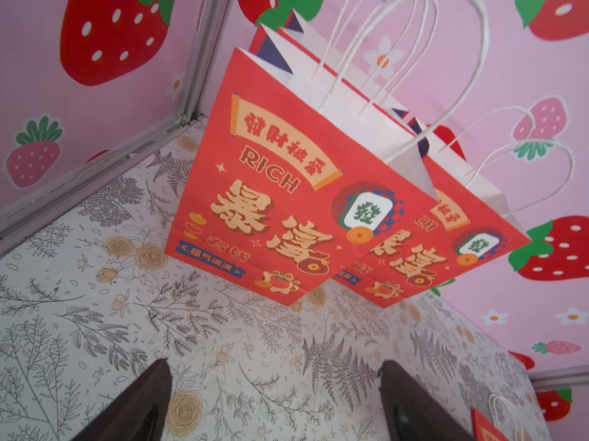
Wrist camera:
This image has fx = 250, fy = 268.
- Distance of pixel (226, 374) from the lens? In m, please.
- Depth: 0.298 meters.
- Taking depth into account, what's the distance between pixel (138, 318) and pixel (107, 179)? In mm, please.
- ~198 millimeters
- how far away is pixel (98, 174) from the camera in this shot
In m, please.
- 0.362 meters or so.
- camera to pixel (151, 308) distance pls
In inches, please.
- Pixel (151, 308) sits about 11.5 inches away.
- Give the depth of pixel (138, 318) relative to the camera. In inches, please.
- Approximately 11.0 inches.
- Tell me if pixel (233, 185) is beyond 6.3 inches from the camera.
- Yes
